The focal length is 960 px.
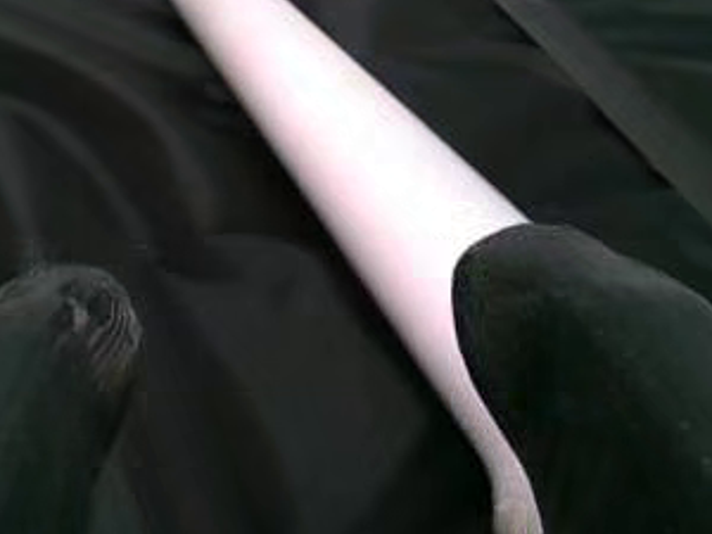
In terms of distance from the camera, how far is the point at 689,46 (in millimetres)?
334

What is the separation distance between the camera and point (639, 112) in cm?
29.9

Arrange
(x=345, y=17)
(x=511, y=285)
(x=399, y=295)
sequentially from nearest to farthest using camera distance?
(x=511, y=285), (x=399, y=295), (x=345, y=17)

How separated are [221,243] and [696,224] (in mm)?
121

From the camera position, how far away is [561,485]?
84 mm

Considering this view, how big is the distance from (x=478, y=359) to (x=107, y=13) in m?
0.286

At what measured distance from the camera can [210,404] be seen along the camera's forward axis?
192mm

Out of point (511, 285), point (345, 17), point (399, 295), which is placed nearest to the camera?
point (511, 285)

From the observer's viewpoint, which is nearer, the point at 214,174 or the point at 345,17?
the point at 214,174

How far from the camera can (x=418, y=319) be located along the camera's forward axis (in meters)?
0.193

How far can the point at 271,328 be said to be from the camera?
210mm

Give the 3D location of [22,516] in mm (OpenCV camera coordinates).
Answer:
(-23, 17, 64)

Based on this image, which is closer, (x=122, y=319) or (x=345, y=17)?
(x=122, y=319)

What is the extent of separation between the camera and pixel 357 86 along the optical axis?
0.246m

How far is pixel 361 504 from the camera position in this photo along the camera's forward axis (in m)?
0.175

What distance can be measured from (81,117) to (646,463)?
0.243m

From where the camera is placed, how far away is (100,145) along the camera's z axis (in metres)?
0.269

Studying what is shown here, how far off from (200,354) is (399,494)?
0.052 m

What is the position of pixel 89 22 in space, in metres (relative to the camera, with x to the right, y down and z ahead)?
(-0.099, -0.090, 0.338)

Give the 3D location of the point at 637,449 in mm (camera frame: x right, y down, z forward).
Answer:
(19, 13, 71)

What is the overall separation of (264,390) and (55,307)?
0.116 metres

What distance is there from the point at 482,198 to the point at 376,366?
0.042 meters

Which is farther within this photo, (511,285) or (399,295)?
(399,295)
